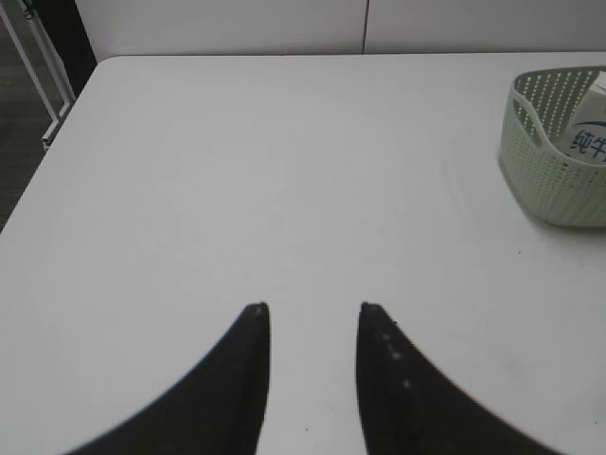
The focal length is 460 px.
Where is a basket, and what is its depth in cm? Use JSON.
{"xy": [550, 161], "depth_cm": 37.4}
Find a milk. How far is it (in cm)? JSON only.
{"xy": [593, 129], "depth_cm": 42.2}
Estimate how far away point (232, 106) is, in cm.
55.9
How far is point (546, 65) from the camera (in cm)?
61.0
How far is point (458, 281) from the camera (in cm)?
38.6
